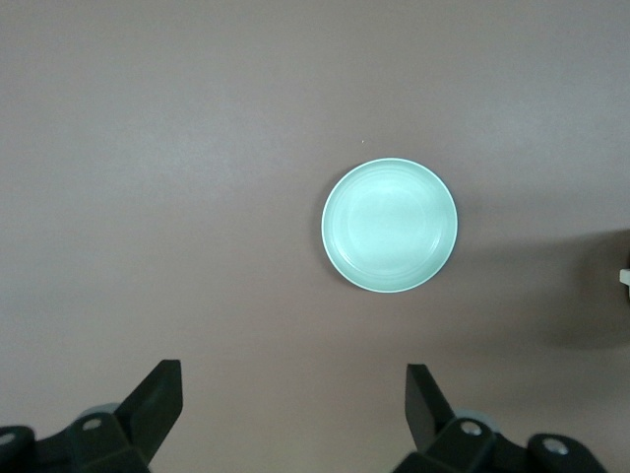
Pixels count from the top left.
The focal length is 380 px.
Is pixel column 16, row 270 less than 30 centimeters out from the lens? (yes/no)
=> no
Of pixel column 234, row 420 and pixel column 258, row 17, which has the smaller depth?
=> pixel column 258, row 17
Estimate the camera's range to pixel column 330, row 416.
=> 58.0 centimeters
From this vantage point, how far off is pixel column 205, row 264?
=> 55.6 centimeters
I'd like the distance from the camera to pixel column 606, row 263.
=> 53.0 centimeters
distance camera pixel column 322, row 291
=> 55.6 centimeters
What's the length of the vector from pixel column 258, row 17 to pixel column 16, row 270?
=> 51.1 centimeters
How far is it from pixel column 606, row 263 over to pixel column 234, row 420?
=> 58.9 centimeters
